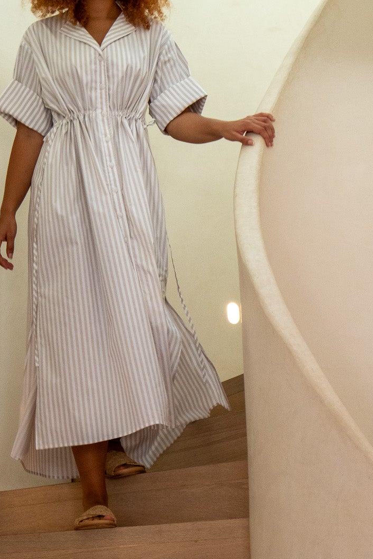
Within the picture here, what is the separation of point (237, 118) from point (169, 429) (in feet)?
5.56

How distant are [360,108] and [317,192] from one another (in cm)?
32

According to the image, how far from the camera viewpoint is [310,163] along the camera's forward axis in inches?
144

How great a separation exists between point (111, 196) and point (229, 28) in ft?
5.78

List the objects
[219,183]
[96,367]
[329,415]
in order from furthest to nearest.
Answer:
[219,183], [96,367], [329,415]

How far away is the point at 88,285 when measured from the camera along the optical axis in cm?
321

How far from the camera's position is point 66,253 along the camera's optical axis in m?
3.24

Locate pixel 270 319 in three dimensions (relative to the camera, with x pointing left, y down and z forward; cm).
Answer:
(-22, 10, 288)

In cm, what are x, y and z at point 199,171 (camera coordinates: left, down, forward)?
(-5, -45, 465)

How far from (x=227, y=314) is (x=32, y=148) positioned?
134cm

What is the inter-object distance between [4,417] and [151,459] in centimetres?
92

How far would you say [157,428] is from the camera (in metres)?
3.34

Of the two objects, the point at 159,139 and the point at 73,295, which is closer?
the point at 73,295

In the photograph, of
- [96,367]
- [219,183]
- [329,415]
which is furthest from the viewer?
[219,183]

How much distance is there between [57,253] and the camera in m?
3.25

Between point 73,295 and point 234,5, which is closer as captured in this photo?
point 73,295

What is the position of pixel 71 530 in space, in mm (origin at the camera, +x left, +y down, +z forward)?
(334, 733, 3168)

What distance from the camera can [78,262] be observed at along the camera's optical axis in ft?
10.6

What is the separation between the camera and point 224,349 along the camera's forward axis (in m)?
4.48

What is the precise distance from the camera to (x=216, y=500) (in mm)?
3203

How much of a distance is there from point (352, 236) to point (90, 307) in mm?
976

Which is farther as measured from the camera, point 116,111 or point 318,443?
point 116,111

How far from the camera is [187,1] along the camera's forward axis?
4.77 metres
